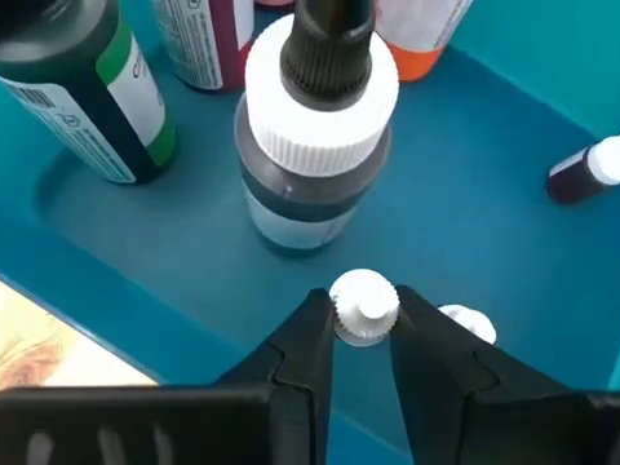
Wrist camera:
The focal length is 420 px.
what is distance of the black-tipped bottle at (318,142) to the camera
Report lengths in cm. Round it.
7 cm
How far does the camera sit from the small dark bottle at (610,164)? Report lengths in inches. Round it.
6 in
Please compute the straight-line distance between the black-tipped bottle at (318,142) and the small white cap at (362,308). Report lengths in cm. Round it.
4 cm
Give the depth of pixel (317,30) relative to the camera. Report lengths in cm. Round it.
6 cm
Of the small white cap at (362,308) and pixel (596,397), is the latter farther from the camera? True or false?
false
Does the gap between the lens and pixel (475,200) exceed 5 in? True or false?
true
